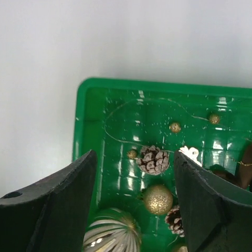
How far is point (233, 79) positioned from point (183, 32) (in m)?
0.09

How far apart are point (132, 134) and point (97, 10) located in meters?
0.18

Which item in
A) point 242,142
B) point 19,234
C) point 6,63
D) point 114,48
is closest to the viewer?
point 19,234

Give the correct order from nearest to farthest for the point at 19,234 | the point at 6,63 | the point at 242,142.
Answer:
the point at 19,234 < the point at 242,142 < the point at 6,63

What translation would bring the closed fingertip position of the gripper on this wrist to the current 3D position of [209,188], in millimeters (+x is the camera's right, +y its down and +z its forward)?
(27, 4, -68)

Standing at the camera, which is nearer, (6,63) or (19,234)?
(19,234)

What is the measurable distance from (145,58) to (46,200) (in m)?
0.25

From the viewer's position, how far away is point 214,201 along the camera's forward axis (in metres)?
0.07

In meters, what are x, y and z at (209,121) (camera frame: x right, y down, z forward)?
(0.110, -0.006, 0.265)

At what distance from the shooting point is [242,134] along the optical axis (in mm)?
258

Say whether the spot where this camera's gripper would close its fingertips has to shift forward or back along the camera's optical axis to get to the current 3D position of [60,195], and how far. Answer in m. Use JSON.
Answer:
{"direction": "back", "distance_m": 0.069}

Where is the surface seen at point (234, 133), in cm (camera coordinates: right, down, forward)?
(14.2, 0.9, 26.0)

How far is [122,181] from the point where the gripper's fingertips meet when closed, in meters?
0.15

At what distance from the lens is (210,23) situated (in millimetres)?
267

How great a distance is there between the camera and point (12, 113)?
1.059ft

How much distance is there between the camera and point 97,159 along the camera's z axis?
0.29 meters

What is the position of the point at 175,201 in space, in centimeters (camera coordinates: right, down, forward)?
(6.5, 9.9, 26.2)

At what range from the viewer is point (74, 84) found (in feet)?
1.00

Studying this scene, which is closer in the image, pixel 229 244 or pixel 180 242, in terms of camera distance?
pixel 229 244

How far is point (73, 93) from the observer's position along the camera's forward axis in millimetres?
304

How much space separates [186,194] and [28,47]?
315 millimetres

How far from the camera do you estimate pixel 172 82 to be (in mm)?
277

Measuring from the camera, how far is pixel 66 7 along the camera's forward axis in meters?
0.30

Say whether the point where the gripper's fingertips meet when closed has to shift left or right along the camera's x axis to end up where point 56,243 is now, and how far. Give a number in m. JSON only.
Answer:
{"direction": "left", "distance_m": 0.032}

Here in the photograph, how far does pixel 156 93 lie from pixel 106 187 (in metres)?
0.15

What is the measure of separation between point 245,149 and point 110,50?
0.23 metres

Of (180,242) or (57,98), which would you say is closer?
(180,242)
